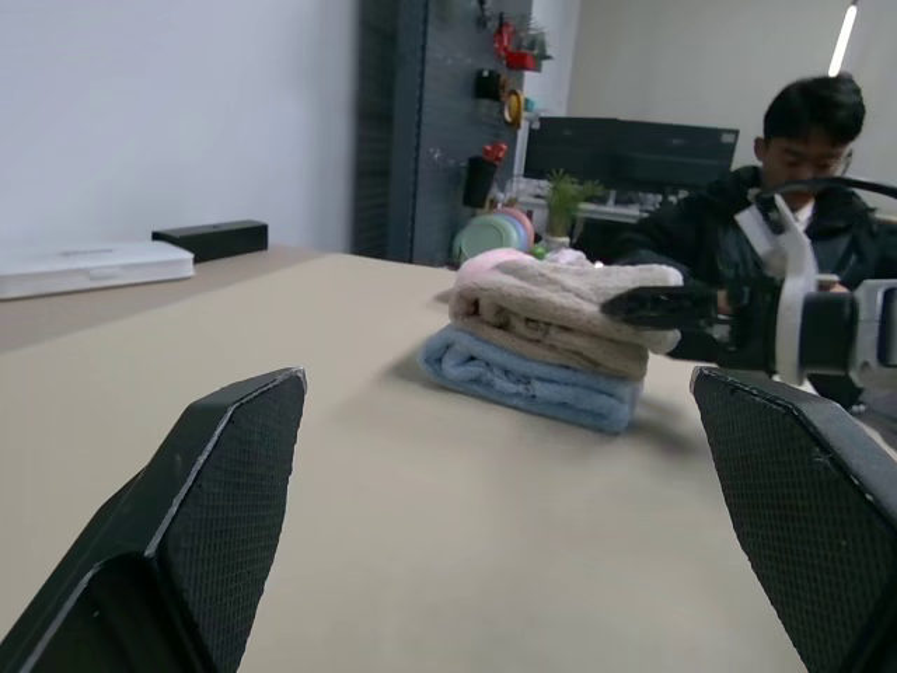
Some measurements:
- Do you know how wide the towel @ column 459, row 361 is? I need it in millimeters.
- 34 millimetres
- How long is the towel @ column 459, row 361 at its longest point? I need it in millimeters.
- 152 millimetres
